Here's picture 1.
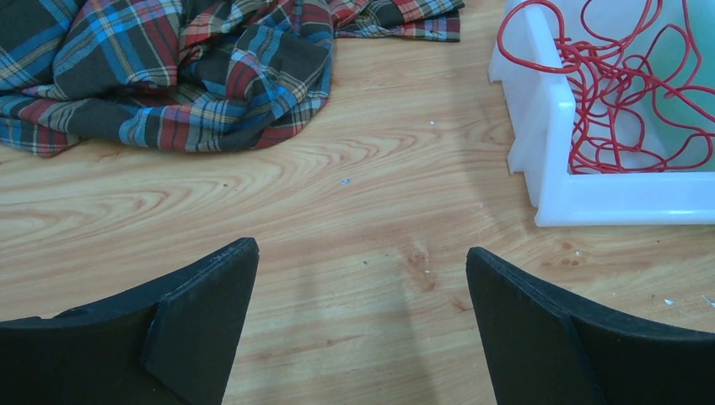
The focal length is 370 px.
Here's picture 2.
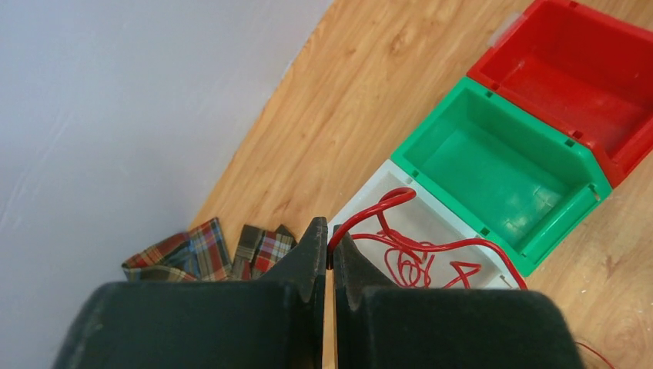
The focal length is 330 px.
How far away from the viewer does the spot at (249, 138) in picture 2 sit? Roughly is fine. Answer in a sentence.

Seen from the camera, the spot at (249, 138) in picture 2 lies at a depth of 22 inches.

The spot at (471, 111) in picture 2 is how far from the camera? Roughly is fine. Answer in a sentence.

The camera sees the spot at (471, 111) in picture 2 at a depth of 15 inches.

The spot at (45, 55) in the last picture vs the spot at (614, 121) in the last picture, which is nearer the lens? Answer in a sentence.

Of the spot at (45, 55) in the last picture and the spot at (614, 121) in the last picture, the one in front from the camera's view is the spot at (45, 55) in the last picture.

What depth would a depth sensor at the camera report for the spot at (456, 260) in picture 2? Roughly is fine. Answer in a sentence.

The camera sees the spot at (456, 260) in picture 2 at a depth of 15 inches.

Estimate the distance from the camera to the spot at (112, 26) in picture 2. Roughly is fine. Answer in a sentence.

Relative to the camera, the spot at (112, 26) in picture 2 sits at a depth of 13 inches.

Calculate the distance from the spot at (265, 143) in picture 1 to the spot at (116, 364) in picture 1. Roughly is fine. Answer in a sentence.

The Euclidean distance from the spot at (265, 143) in picture 1 to the spot at (116, 364) in picture 1 measures 9 inches.

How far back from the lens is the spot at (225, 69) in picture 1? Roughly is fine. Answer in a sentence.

Along the camera's viewing axis, the spot at (225, 69) in picture 1 is 11 inches out.

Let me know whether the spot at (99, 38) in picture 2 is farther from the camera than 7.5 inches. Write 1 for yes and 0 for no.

1

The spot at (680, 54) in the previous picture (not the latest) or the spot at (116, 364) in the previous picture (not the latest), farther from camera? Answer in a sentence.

Out of the spot at (680, 54) in the previous picture (not the latest) and the spot at (116, 364) in the previous picture (not the latest), the one further from the camera is the spot at (680, 54) in the previous picture (not the latest).

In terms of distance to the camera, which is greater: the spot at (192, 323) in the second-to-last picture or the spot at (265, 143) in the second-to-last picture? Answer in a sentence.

Between the spot at (192, 323) in the second-to-last picture and the spot at (265, 143) in the second-to-last picture, the one lying at greater depth is the spot at (265, 143) in the second-to-last picture.

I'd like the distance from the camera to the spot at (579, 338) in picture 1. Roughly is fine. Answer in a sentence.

The camera's distance to the spot at (579, 338) in picture 1 comes out to 3 inches.

